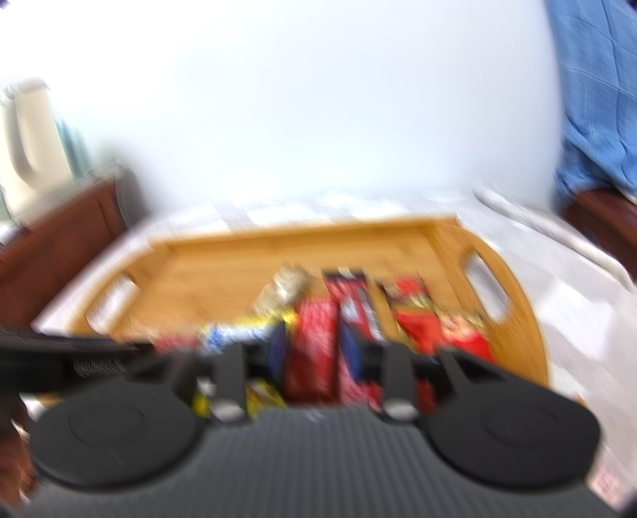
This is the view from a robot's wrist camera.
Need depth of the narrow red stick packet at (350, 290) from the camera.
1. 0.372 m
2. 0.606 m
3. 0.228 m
3.
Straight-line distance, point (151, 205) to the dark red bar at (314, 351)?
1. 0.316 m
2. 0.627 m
2.
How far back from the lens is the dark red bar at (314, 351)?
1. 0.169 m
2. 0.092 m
1.
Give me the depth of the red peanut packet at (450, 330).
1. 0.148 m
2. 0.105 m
1.
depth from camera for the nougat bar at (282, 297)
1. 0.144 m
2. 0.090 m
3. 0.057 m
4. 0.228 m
4.
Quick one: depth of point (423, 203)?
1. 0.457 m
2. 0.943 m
1.
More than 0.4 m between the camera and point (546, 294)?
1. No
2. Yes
1.
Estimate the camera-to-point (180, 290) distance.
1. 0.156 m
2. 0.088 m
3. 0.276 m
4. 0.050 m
3.
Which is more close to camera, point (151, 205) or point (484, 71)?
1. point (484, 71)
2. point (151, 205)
1.
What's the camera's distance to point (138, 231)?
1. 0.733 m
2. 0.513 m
2.
